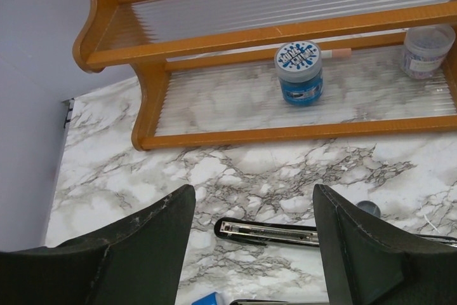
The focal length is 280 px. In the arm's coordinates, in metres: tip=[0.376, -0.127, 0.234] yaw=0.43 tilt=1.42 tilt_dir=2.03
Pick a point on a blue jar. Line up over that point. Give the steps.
Blue jar: at (298, 56)
Spot straight below the gripper: (293, 262)
Gap right in the image ≈ 0.028 m
Gap up in the image ≈ 0.244 m
Image right, in the arm's axes = (cos(yaw), sin(yaw)) = (cos(0.43), sin(0.43)) = (0.909, 0.417)
Image up, in the arm's axes = (-sin(yaw), cos(yaw)) = (-0.417, 0.909)
Move = gap right × image right + gap up × image up = 0.028 × (0.909, 0.417) + 0.244 × (-0.417, 0.909) = (-0.076, 0.233) m
Goal = tip + move = (0.376, -0.127) + (-0.076, 0.233) = (0.300, 0.106) m
Distance to move = √((-0.076)² + 0.233²) = 0.245 m
Lined up before moving (within 0.02 m)? 0.245 ≥ 0.02, so no
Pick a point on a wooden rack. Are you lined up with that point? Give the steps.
Wooden rack: at (117, 40)
Spot straight below the gripper: (293, 262)
Gap right in the image ≈ -0.221 m
Gap up in the image ≈ 0.278 m
Image right, in the arm's axes = (cos(yaw), sin(yaw)) = (cos(0.43), sin(0.43)) = (0.909, 0.417)
Image up, in the arm's axes = (-sin(yaw), cos(yaw)) = (-0.417, 0.909)
Move = gap right × image right + gap up × image up = -0.221 × (0.909, 0.417) + 0.278 × (-0.417, 0.909) = (-0.317, 0.161) m
Goal = tip + move = (0.376, -0.127) + (-0.317, 0.161) = (0.059, 0.034) m
Distance to move = √((-0.317)² + 0.161²) = 0.356 m
Lined up (within 0.02 m)? 0.356 ≥ 0.02, so no
